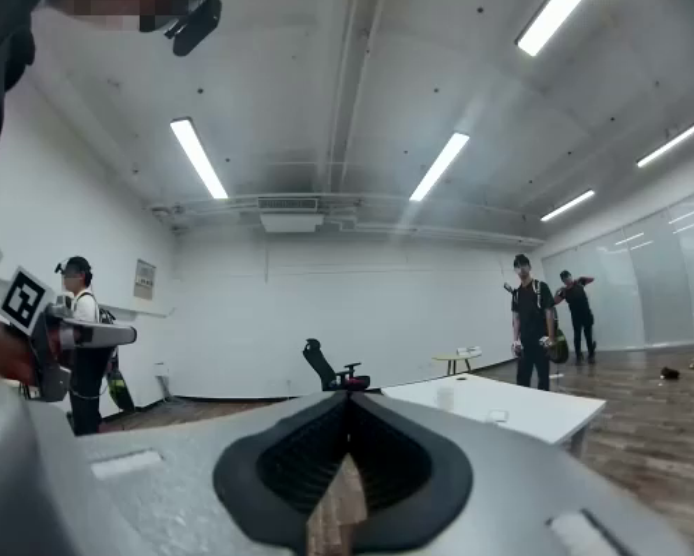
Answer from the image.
The table at x=515, y=412 is how far from the camera (centimetres)? Answer: Somewhere near 52 centimeters.
The point at x=229, y=365 is how far from the camera (centimetres)? Answer: Somewhere near 288 centimeters.
The point at x=242, y=256 is how far from the camera (centimetres)? Answer: Somewhere near 331 centimeters.
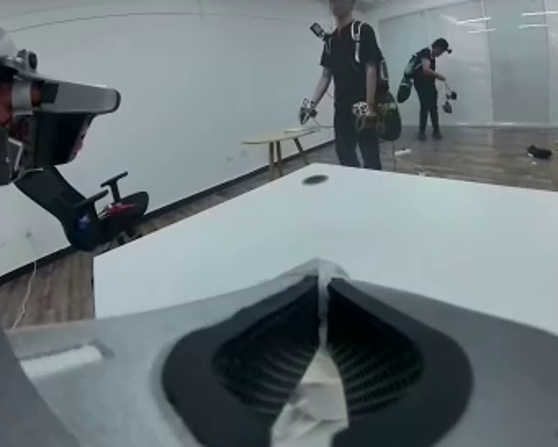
The point at x=488, y=277 is how far from the camera (centimetres)? Answer: Somewhere near 21 centimeters.
The point at x=105, y=125 is how far from the camera (centimetres)? Answer: Somewhere near 199 centimeters.
The point at x=414, y=30 is how far from the camera (centimetres)? Answer: Somewhere near 315 centimeters.
